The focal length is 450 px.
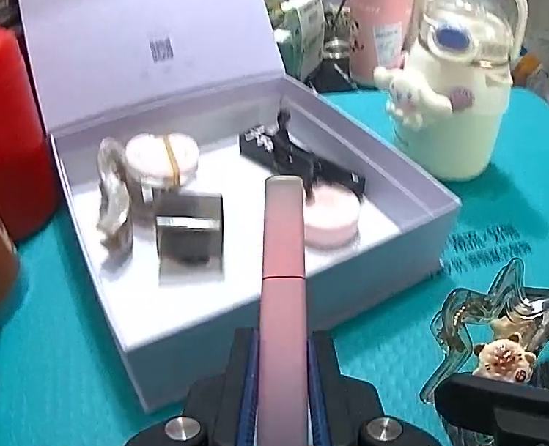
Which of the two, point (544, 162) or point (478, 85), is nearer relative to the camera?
point (478, 85)

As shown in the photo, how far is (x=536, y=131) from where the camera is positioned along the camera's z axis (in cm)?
46.4

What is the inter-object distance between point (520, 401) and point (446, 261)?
215 mm

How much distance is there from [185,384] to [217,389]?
143 mm

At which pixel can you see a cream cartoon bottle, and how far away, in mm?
(457, 97), 316 mm

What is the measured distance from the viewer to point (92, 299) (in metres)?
0.276

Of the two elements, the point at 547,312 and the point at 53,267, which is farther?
the point at 53,267

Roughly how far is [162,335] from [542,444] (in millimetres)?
156

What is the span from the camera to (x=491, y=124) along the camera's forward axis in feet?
1.110

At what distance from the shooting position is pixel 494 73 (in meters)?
0.309

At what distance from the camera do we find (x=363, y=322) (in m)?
0.269

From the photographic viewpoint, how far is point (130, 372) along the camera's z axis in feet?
0.646

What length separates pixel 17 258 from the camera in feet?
0.895

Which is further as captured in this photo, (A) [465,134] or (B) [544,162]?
(B) [544,162]

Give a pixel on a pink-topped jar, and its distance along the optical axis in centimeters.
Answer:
(163,159), 31.0 centimeters

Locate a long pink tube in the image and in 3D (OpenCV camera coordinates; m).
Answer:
(282, 316), at (0.002, 0.025, 0.120)

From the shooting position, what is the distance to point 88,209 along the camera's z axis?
33.6 cm

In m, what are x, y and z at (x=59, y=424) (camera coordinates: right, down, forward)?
(-0.117, 0.110, 0.207)

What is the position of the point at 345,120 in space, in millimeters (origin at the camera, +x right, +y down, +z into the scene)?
(57, -82, 351)

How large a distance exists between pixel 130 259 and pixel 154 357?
0.117 meters
